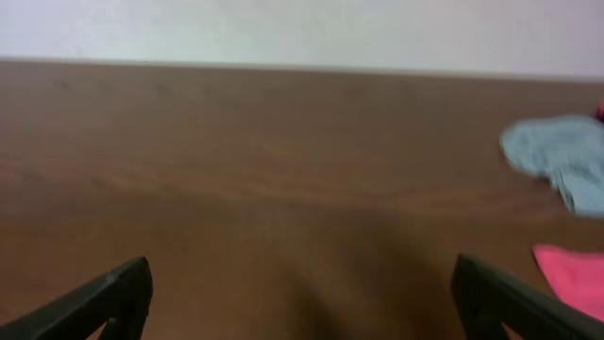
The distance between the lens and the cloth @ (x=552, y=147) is 0.363 metres.
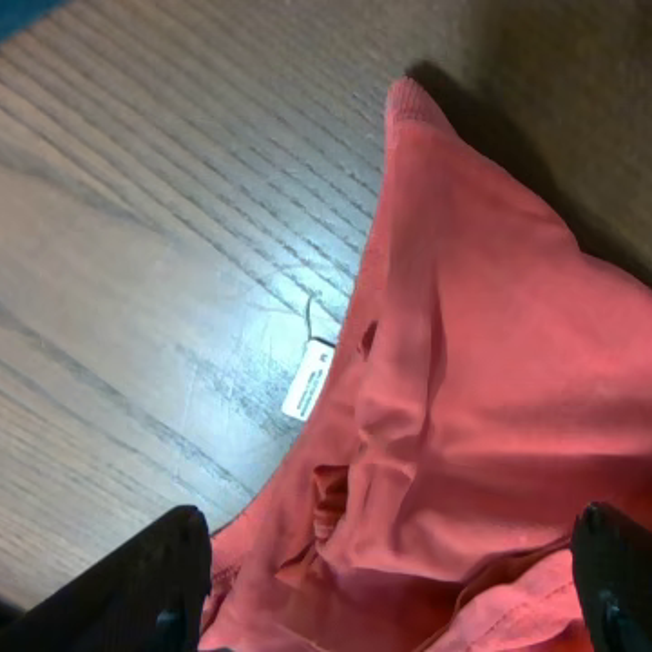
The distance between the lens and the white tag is 0.211 metres.
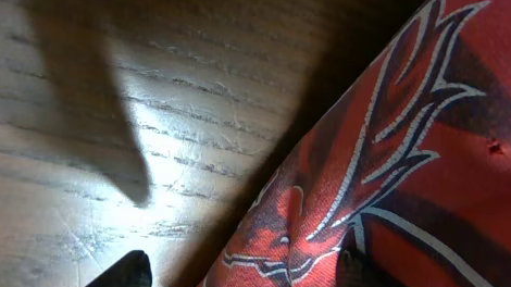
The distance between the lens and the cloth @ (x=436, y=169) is 0.076 metres.
